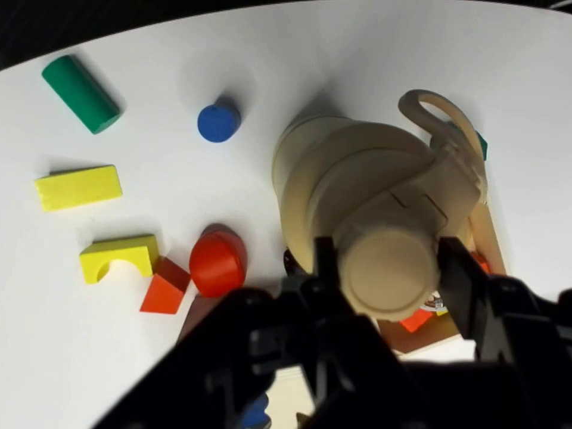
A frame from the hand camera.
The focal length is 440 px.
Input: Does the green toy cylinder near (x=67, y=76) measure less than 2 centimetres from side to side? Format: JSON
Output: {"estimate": false}
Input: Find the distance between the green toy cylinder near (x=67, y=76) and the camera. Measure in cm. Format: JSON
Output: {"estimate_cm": 35.7}
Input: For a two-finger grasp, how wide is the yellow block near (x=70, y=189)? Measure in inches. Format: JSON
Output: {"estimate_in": 1.2}
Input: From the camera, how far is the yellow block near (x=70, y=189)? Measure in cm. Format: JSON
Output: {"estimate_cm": 39.4}
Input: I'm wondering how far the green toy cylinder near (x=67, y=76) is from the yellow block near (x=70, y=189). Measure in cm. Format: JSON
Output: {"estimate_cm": 9.9}
